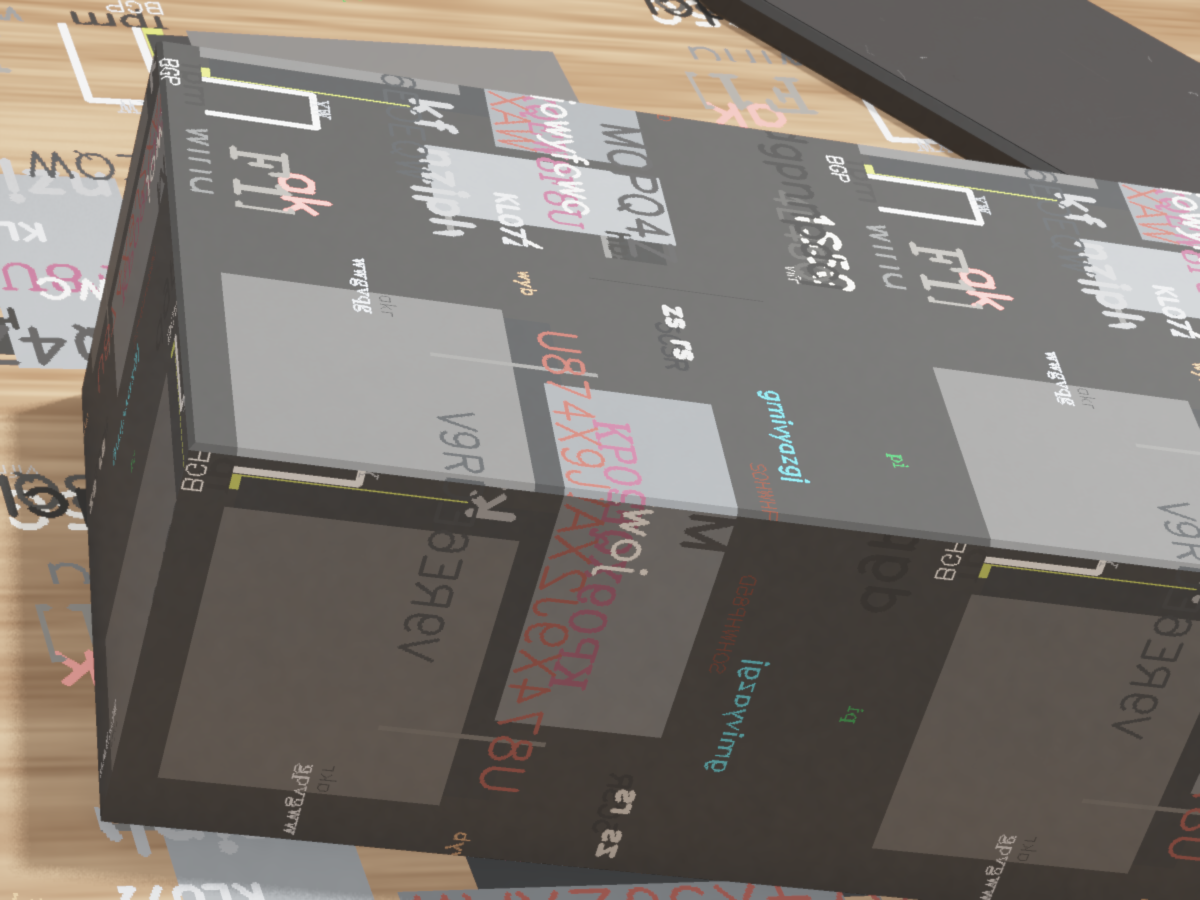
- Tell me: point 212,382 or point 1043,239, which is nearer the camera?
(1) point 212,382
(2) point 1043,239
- (1)
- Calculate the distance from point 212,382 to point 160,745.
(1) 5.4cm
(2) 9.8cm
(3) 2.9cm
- (1)
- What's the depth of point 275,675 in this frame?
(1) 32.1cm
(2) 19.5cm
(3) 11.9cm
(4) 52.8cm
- (4)
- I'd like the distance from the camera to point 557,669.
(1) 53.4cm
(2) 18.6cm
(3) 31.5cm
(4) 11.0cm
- (1)
